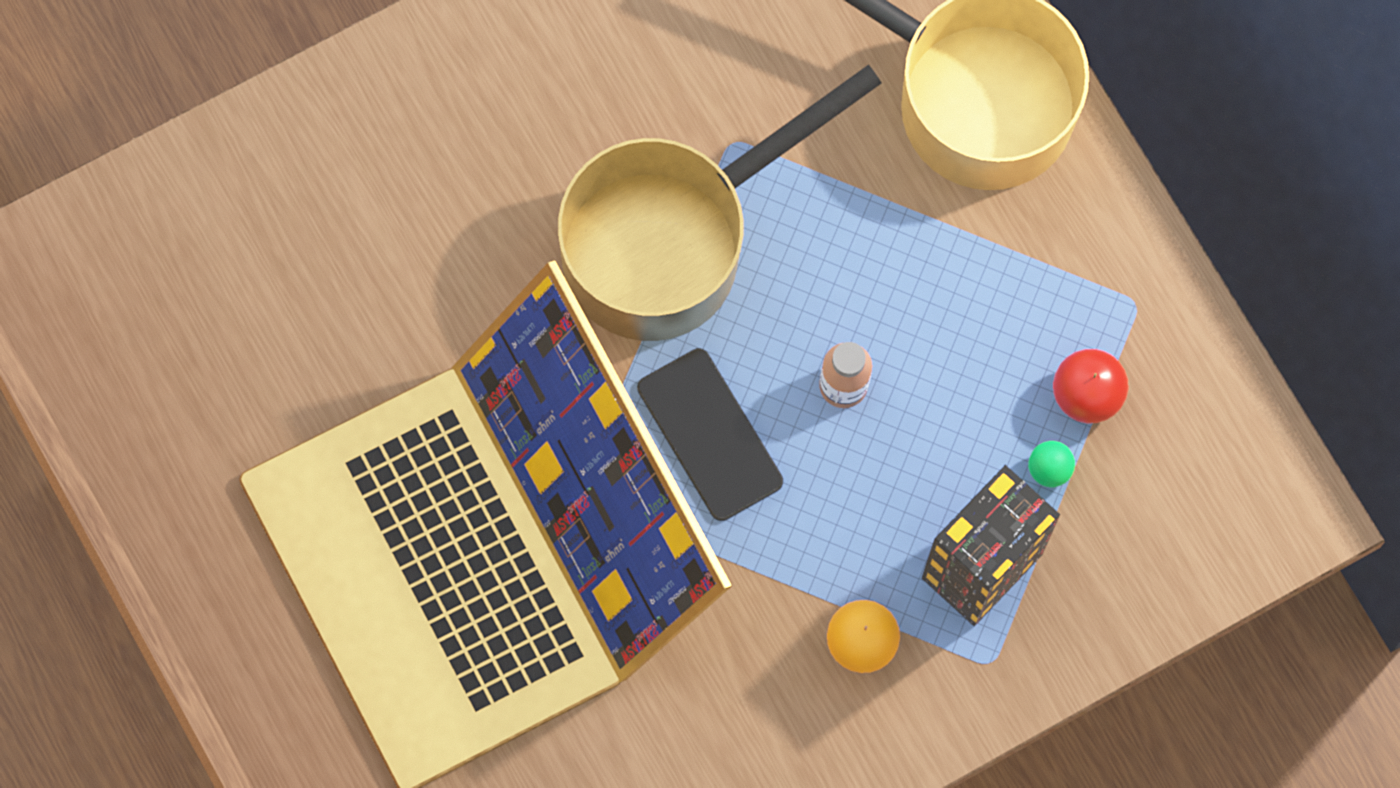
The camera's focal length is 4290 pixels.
### From this vantage point, how far off is the phone located at 710,434?
approximately 3.97m

### Distance of the laptop located at 488,541 from the lens?
approximately 3.93m

### how far behind the surface at 664,281, depth-wise, is the surface at 1241,262?
approximately 0.66m

### What distance separates the ball located at 1051,464 from the camera?
approximately 3.93m

### The pot located at 988,87 — depth?
approximately 4.07m

